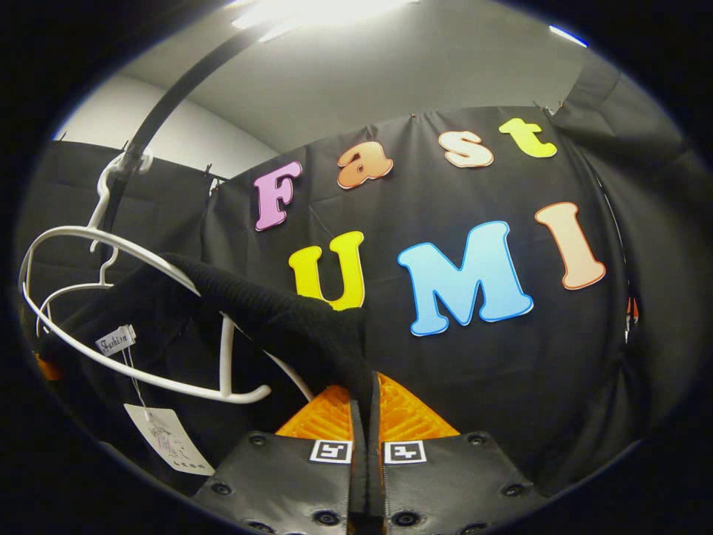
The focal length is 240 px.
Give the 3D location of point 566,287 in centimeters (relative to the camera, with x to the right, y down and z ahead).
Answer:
(56.1, 5.8, 45.3)

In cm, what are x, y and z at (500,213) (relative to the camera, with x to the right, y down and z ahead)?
(41.8, -18.2, 58.6)

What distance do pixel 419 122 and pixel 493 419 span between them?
1.24 meters

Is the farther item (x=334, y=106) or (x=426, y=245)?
(x=334, y=106)

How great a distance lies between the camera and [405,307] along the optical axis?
0.65 meters

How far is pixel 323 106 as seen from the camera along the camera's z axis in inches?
69.53

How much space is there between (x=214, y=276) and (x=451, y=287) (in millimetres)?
604

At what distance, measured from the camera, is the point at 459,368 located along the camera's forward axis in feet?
1.80

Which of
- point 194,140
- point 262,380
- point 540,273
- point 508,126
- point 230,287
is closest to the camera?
point 230,287

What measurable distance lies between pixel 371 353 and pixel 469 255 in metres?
0.42

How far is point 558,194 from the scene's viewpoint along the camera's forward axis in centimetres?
50.3

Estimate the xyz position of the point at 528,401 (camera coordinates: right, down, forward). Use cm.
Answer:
(48.1, 43.0, 43.7)

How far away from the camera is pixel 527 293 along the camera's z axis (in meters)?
0.51

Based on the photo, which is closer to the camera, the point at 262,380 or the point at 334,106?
the point at 262,380

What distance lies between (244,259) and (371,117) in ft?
6.73

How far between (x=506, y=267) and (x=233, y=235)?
1.08 m

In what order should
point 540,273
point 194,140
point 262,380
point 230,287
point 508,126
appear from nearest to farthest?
point 230,287 → point 262,380 → point 540,273 → point 508,126 → point 194,140

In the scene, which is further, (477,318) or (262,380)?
(477,318)

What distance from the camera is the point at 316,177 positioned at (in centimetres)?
91.7

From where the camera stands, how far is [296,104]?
169.5 centimetres

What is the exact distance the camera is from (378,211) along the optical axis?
30.09 inches

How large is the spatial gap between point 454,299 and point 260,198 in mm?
926

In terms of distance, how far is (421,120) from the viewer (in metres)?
0.81
